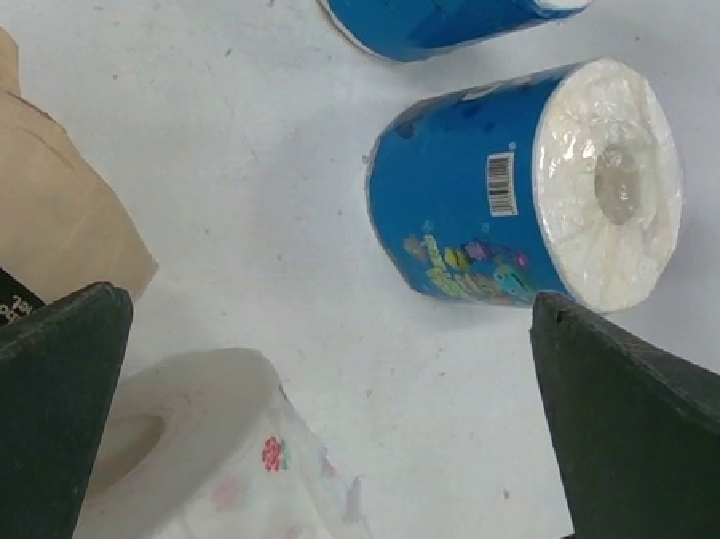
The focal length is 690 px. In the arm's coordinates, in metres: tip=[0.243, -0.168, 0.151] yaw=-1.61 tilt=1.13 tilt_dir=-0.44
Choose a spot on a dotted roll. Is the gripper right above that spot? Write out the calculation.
Dotted roll: pixel (222, 487)
Going straight down, the gripper lands at: (98, 295)
Error right in the image ~ -0.001 m
Error up in the image ~ -0.047 m
Image right, in the arm's axes = (cos(yaw), sin(yaw)) = (cos(-1.61), sin(-1.61)) = (-0.039, -0.999)
Image up, in the arm's axes = (-sin(yaw), cos(yaw)) = (0.999, -0.039)
Move = error right * image right + error up * image up = -0.001 * (-0.039, -0.999) + (-0.047) * (0.999, -0.039) = (-0.047, 0.003) m
Goal = tip + move = (0.243, -0.168) + (-0.047, 0.003) = (0.196, -0.165) m
Length of the move = sqrt((-0.047)**2 + 0.003**2) = 0.047 m
Lined up (within 0.02 m)? 0.047 >= 0.02, so no
